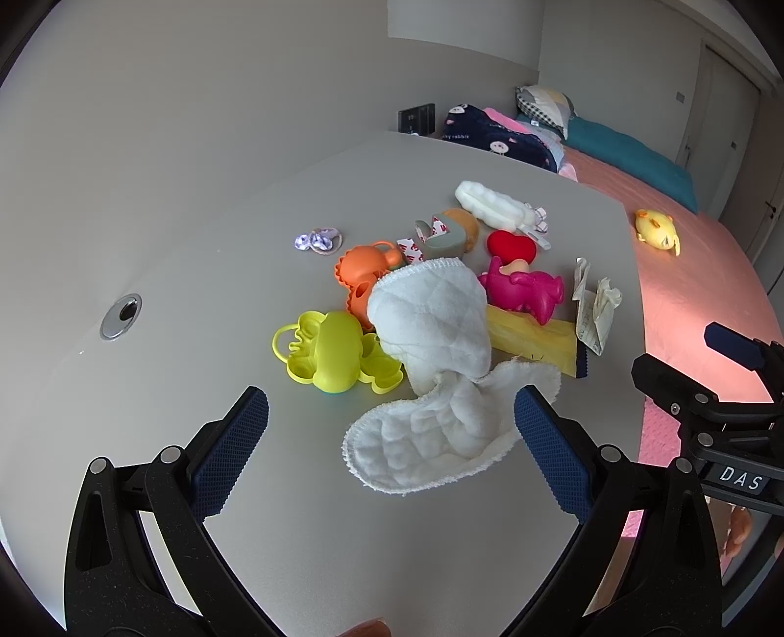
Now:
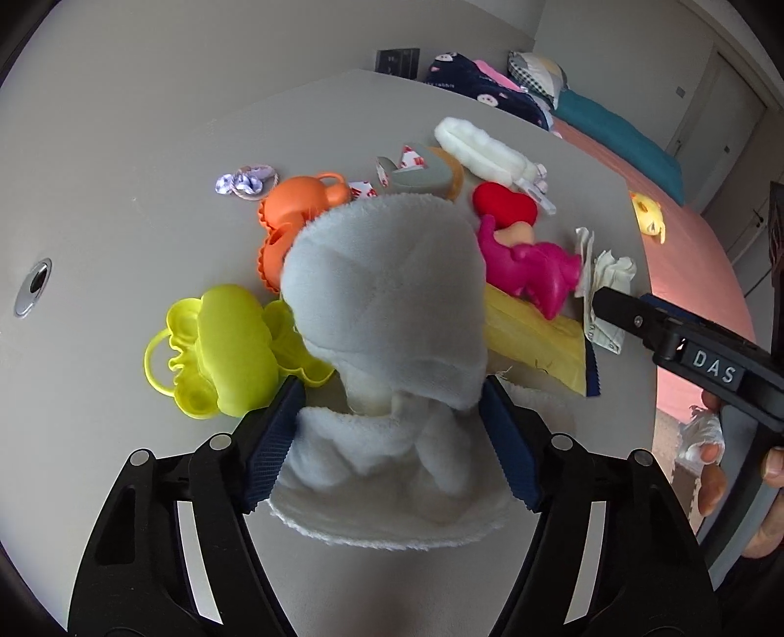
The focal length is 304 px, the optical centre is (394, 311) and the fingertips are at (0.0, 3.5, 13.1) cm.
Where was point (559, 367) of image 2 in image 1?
[551, 358]
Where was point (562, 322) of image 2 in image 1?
[557, 325]
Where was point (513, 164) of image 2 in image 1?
[515, 214]
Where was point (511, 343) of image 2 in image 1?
[512, 345]
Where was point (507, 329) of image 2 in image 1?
[509, 336]
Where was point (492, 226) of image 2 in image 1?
[498, 263]
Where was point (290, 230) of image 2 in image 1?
[369, 286]
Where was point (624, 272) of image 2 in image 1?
[613, 301]
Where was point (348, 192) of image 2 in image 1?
[399, 253]
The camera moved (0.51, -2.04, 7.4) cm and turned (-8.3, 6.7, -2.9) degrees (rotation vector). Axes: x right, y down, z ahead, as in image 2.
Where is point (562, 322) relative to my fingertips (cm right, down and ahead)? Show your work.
Same point in image 1: (557, 325)
Lens distortion: noticeable, but triangulation still works here
Without the rotation = (557, 325) rotated by (8.3, -6.7, 2.9) degrees = (514, 288)
Disparity in x = 514 - 562 = -48 px
Pixels from centre = 514 - 394 = 120 px
Depth = (focal length · move right - pixels from centre · move ahead) / disparity = (304 · 0.51 - 120 · 7.4) / (-48) = (155.04 - 888) / (-48) = -732.96 / (-48) = 15.3 cm
Right of the camera ≈ 9.5 cm
Down from the camera ≈ 0.6 cm
From the fingertips = (right, down, depth) - fingertips = (9.5, 0.6, 15.3) - (0.0, 3.5, 13.1) = (9.5, -2.9, 2.2) cm
Between the fingers? no
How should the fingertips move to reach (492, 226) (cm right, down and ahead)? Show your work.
Same point in image 1: (498, 263)
Lens distortion: small
Without the rotation = (498, 263) rotated by (8.3, -6.7, 2.9) degrees = (466, 223)
Disparity in x = 466 - 492 = -26 px
Pixels from centre = 466 - 394 = 72 px
Depth = (focal length · move right - pixels from centre · move ahead) / disparity = (304 · 0.51 - 72 · 7.4) / (-26) = (155.04 - 532.8) / (-26) = -377.76 / (-26) = 14.5 cm
Right of the camera ≈ 5.0 cm
Down from the camera ≈ -4.4 cm
From the fingertips = (right, down, depth) - fingertips = (5.0, -4.4, 14.5) - (0.0, 3.5, 13.1) = (5.0, -7.9, 1.4) cm
Between the fingers? no
